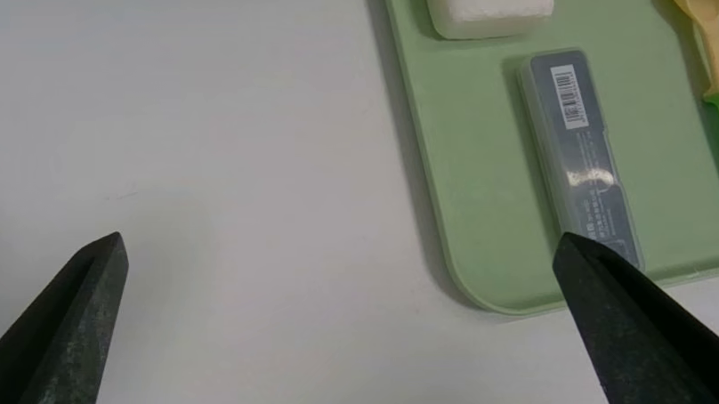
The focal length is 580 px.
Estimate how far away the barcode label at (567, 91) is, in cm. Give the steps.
True size ≈ 3.5 cm
Edges: (561, 65), (577, 128)
Size in the image = √((577 - 561)² + (128 - 65)²) = 65 px
Depth = focal length · true size / size in the image = 580 · 3.5 / 65 = 31.2 cm
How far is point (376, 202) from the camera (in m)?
0.30
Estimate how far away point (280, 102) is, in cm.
29.7
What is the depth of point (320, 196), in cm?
29.3
